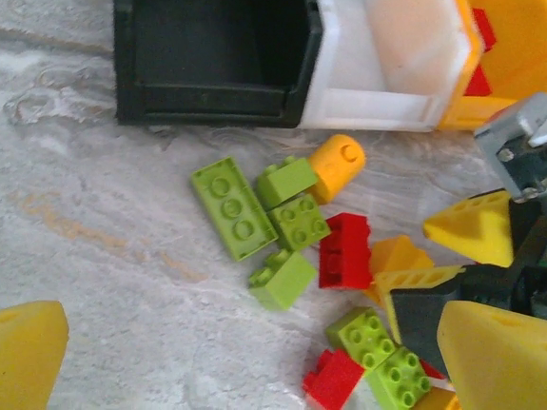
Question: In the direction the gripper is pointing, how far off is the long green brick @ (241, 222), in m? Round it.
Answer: 0.14 m

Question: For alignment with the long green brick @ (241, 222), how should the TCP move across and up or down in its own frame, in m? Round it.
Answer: 0.01 m left, 0.06 m down

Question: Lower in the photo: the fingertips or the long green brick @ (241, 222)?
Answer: the fingertips

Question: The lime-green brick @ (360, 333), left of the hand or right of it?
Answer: right

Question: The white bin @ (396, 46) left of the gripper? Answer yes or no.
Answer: no

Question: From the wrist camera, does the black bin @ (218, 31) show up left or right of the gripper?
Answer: left

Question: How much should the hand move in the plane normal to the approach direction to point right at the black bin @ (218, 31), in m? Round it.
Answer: 0.03 m left, 0.05 m up

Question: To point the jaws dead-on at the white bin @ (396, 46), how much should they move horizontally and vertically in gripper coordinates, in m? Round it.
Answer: 0.13 m right, 0.04 m up

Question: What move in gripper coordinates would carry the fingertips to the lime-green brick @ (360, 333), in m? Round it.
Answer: 0.07 m right, 0.11 m down, 0.10 m forward

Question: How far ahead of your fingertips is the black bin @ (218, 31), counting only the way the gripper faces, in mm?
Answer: 248 mm

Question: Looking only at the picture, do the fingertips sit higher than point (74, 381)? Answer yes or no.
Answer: yes

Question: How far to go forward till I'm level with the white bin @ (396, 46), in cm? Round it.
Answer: 28 cm

